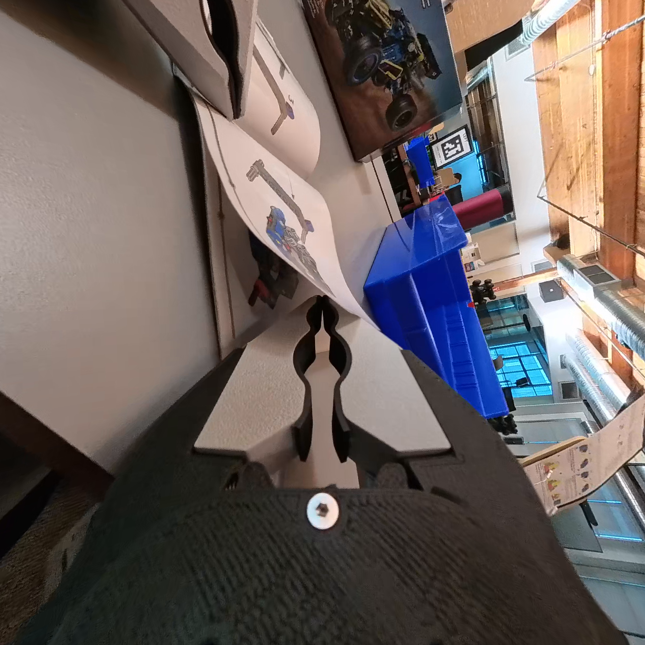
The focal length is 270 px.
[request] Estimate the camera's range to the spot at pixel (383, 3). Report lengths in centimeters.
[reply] 30.8 centimetres.
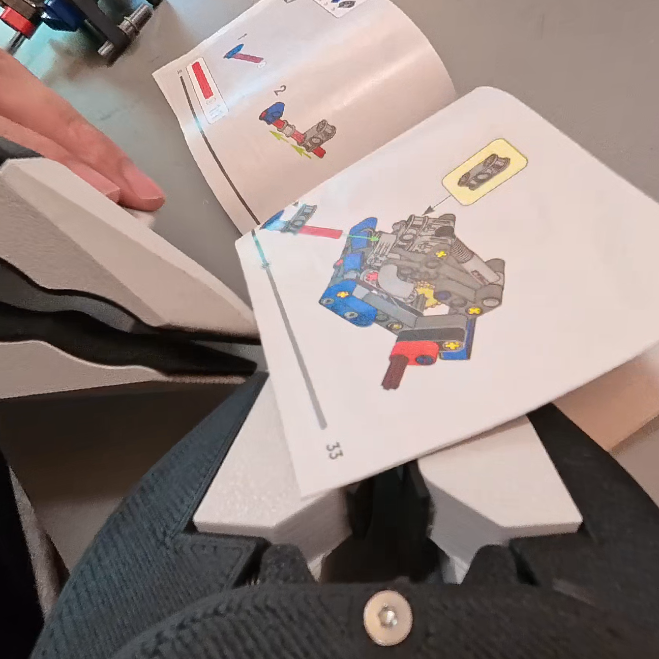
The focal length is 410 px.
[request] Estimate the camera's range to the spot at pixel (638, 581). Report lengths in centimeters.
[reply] 5.1 centimetres.
